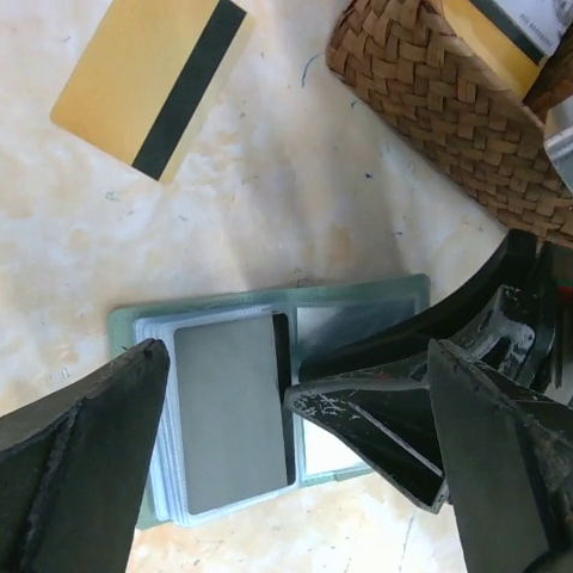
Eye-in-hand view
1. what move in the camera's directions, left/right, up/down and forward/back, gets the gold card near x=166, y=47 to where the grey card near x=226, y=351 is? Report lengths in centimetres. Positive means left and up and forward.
(-2.3, -13.2, 1.9)
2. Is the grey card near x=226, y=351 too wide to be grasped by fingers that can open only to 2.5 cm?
yes
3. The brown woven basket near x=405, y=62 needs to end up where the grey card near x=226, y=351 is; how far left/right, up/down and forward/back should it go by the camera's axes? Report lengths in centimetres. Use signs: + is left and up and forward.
(7.6, -12.1, 3.1)
